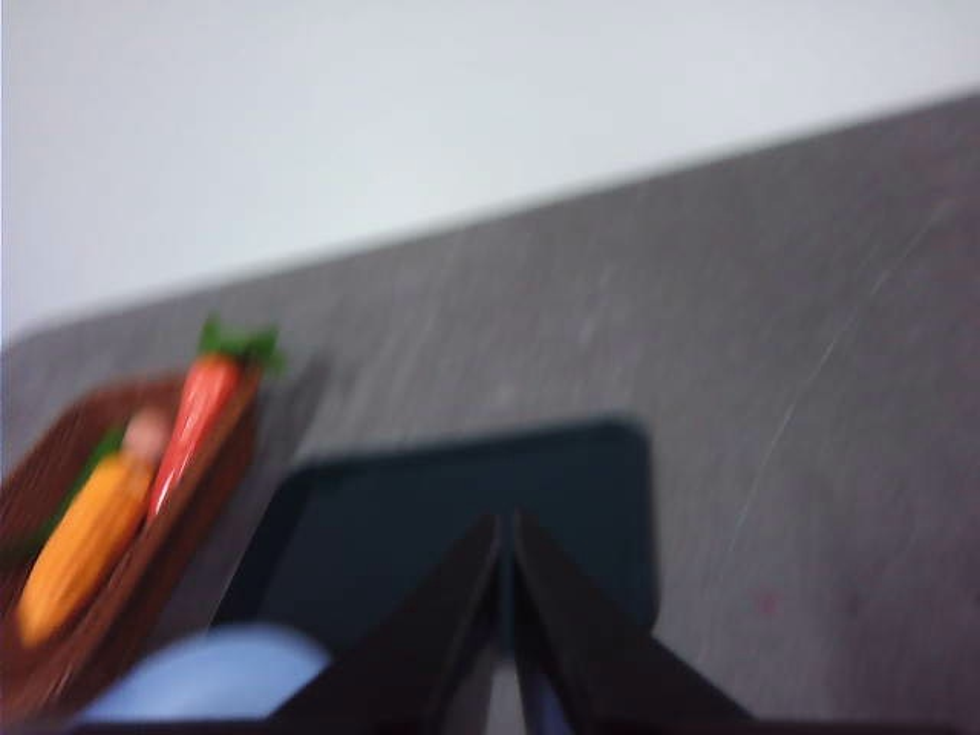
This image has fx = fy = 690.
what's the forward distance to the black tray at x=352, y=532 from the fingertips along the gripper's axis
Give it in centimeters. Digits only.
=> 27.4
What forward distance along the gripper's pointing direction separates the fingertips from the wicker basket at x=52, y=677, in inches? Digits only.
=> 6.6
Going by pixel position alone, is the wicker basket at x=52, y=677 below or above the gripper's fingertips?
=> below
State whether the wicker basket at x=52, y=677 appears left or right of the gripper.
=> left
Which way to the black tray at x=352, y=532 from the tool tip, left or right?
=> left
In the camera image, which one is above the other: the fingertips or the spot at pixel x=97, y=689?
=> the fingertips
